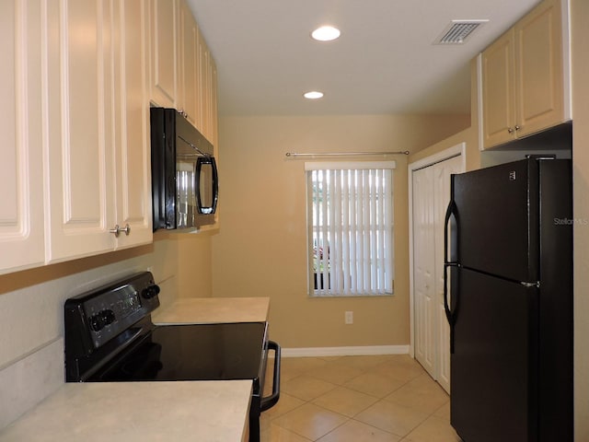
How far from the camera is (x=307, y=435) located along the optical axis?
249 cm

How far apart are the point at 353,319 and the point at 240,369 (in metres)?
2.84

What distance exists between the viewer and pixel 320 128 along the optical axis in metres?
3.86

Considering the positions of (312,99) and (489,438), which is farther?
(312,99)

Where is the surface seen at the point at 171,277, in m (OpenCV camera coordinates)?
(-0.71, 0.33, 2.30)

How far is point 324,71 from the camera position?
261 centimetres

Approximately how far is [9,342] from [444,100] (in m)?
3.34

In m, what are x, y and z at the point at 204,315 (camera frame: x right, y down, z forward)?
(-0.44, 0.46, 1.95)

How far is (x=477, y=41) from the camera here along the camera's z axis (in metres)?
2.20

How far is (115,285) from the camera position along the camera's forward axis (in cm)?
141

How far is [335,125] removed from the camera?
3.86 m

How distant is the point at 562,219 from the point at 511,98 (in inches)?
29.8

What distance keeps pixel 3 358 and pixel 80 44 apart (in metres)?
0.73

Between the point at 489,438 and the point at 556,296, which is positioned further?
the point at 489,438

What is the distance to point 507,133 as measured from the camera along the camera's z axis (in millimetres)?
2119

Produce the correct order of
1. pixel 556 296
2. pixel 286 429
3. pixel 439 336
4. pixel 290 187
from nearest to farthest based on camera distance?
pixel 556 296
pixel 286 429
pixel 439 336
pixel 290 187

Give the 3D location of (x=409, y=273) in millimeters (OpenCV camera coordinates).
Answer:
(1094, 492, 3783)

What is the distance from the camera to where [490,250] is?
192 centimetres

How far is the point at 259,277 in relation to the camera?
3.88 meters

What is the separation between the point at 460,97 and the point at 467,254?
65.5 inches

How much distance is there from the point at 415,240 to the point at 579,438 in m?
2.17

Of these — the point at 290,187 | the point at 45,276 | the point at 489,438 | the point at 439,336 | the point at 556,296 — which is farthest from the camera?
the point at 290,187

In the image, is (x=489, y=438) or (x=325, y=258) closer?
(x=489, y=438)
